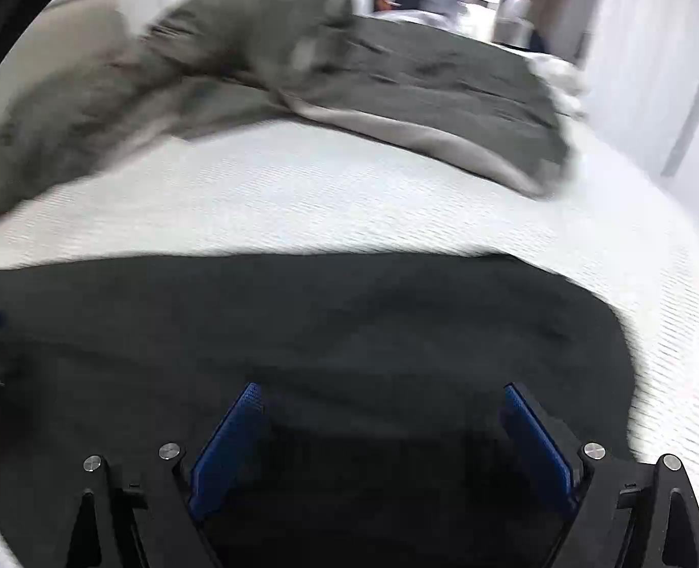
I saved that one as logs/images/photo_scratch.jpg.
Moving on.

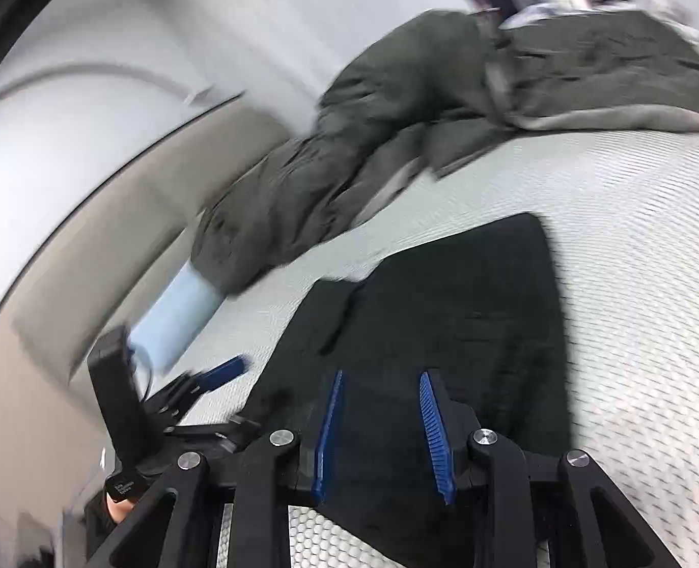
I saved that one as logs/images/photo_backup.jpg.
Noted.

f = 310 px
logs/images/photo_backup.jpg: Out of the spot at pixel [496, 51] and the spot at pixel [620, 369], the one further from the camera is the spot at pixel [496, 51].
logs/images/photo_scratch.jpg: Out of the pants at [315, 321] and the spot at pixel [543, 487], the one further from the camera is the pants at [315, 321].
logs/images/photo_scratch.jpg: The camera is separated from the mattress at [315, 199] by 29.5 cm.
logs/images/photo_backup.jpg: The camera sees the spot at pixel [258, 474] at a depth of 6.1 cm.
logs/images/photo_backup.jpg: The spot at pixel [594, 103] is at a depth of 32.4 cm.
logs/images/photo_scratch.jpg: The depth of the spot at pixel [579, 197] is 32.3 cm.
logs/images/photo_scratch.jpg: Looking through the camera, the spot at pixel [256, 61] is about 42.8 cm away.
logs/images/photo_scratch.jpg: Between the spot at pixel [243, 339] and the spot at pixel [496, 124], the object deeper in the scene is the spot at pixel [496, 124].
